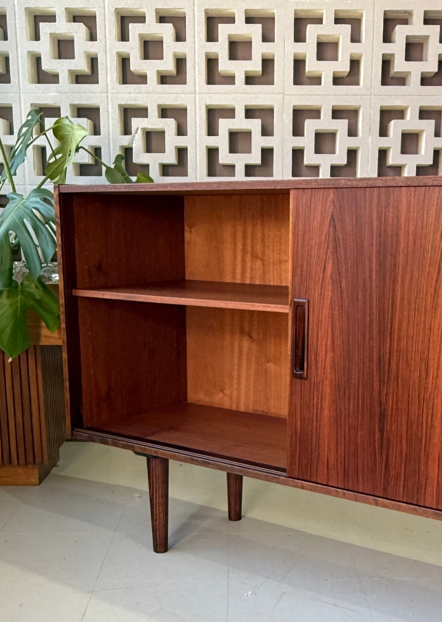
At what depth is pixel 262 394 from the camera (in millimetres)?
1464

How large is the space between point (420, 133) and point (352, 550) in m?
1.37

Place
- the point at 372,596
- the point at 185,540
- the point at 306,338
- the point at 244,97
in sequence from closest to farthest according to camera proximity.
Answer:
the point at 306,338, the point at 372,596, the point at 185,540, the point at 244,97

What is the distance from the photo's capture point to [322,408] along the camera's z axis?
1.01 m

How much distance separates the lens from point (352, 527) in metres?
1.52

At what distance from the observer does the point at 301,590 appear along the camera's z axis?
1230 millimetres

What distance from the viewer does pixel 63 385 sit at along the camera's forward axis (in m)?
1.87

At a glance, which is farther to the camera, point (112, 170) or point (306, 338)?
point (112, 170)

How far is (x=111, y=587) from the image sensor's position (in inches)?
48.6

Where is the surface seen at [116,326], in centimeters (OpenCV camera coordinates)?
(-29, 4, 138)

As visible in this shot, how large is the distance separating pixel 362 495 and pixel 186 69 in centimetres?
151

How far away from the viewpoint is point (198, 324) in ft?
5.09

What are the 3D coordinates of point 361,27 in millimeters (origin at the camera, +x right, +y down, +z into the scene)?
(480, -968, 1714)

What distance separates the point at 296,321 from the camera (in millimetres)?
1015

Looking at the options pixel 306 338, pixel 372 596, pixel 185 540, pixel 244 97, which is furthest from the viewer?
pixel 244 97

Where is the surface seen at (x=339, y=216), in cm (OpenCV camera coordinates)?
(22, -18, 95)

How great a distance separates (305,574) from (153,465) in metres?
0.48

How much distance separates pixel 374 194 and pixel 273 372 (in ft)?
2.18

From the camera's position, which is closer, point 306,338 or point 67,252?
point 306,338

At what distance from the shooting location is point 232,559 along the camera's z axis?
4.42 ft

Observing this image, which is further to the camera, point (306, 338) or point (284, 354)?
point (284, 354)

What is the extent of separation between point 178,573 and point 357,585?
45 cm

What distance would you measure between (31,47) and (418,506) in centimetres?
188
